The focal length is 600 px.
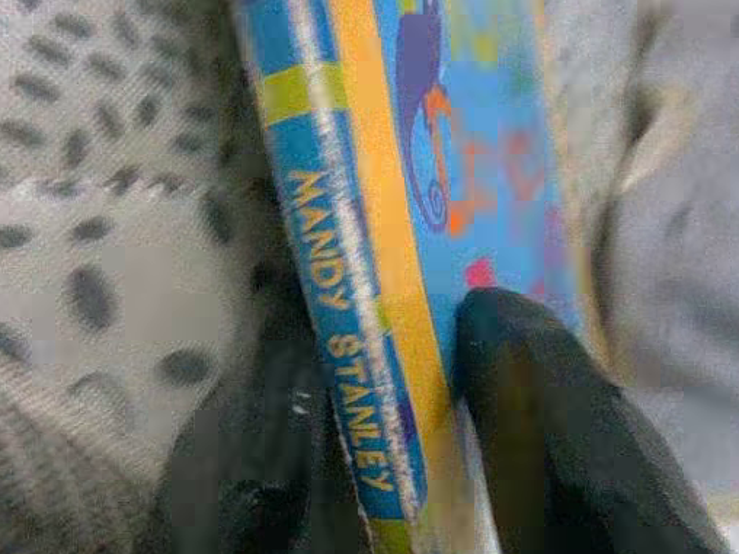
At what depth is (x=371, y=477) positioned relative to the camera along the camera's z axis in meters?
0.08

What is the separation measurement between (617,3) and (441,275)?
19.1cm

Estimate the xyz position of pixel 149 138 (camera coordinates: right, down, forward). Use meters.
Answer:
(-0.029, -0.018, 0.076)

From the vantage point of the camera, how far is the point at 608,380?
0.07 m

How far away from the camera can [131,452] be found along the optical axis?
6.8 centimetres

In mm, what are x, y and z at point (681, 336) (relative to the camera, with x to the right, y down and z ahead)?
(104, 20, 198)

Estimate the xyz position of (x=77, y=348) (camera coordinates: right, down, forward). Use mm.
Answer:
(-33, 8, 66)

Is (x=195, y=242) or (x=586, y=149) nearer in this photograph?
(x=195, y=242)

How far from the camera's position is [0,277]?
0.205ft

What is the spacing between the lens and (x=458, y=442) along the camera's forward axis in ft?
0.29

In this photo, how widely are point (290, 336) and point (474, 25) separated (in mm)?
91

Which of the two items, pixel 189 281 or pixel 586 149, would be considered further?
pixel 586 149

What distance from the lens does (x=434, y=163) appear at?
10.1 centimetres

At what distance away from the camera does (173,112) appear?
0.08 metres

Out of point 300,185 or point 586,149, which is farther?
point 586,149

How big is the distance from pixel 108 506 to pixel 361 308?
0.119ft

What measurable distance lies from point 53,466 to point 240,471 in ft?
0.07

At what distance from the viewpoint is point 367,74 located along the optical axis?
3.08 inches

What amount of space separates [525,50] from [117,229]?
0.462ft

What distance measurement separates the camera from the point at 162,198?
0.08 metres

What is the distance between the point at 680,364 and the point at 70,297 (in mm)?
190
